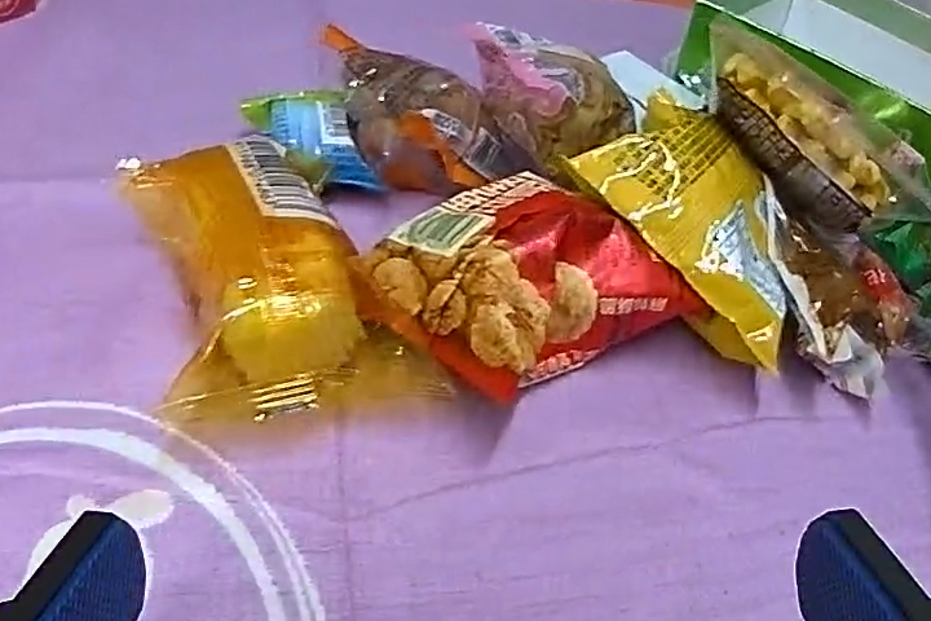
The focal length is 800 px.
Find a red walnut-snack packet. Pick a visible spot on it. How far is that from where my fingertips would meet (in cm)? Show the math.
Where the fingertips would meet: pixel (467, 489), depth ~ 13.1 cm
Red walnut-snack packet: pixel (513, 281), depth ~ 20.6 cm
Forward = object depth - fingertip depth = 20.6 - 13.1 = 7.5 cm
Right of the fingertips ~ 1.2 cm
Down from the fingertips ~ -3.5 cm
Distance = sqrt(forward**2 + right**2 + down**2) = sqrt(7.5**2 + 1.2**2 + (-3.5)**2) = 8.4 cm
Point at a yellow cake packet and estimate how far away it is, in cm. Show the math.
Pixel: (678, 176)
Edge pixels: (634, 133), (784, 322)
Span in pixels = sqrt((784 - 634)**2 + (322 - 133)**2) = 241 px
Physical span ~ 7.6 cm
Distance from the camera = focal length * physical span / span in pixels = 800 * 7.6 / 241 = 25.2 cm
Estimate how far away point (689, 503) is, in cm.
20.5
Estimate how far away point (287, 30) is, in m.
0.391
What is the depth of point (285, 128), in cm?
27.3
